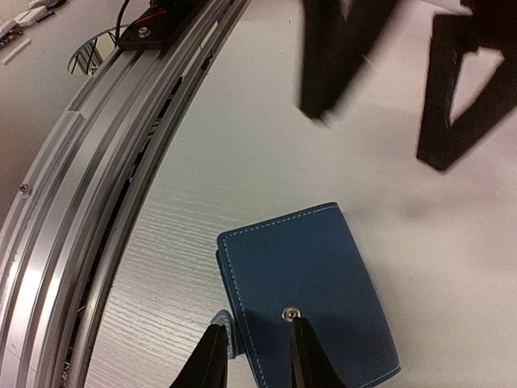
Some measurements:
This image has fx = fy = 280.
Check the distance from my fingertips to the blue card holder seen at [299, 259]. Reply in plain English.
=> Distance from the fingertips to the blue card holder: 5.6 centimetres.
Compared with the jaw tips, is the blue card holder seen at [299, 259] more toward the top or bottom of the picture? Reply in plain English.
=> The blue card holder seen at [299, 259] is nearer the top of the picture than the jaw tips.
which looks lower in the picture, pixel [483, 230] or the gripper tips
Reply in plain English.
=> The gripper tips are lower in the picture.
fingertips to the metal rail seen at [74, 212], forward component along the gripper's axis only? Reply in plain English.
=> Measured along the approach axis, the fingertips are short of the metal rail by 9.1 centimetres.
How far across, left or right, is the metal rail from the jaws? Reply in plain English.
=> Measured sideways from the fingers, the position of the metal rail is 12.8 centimetres left.
